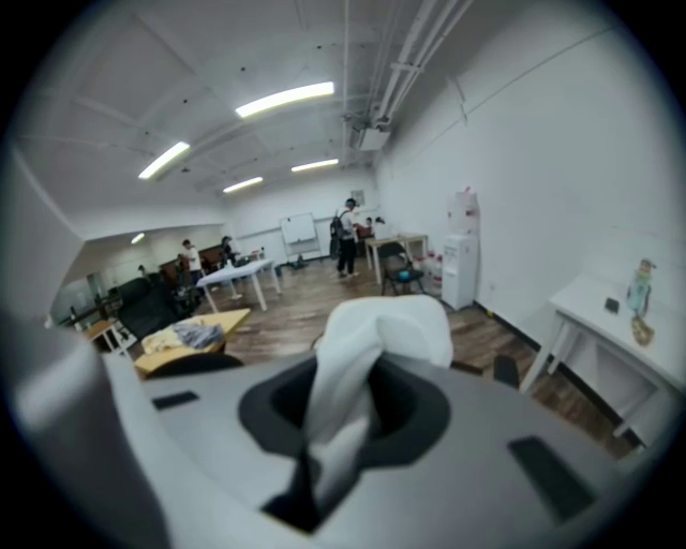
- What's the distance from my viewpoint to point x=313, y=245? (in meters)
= 5.69
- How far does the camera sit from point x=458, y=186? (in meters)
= 1.56
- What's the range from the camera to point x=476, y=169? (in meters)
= 1.21
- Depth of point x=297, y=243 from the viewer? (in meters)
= 5.66
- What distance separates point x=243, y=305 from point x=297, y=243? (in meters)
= 3.26
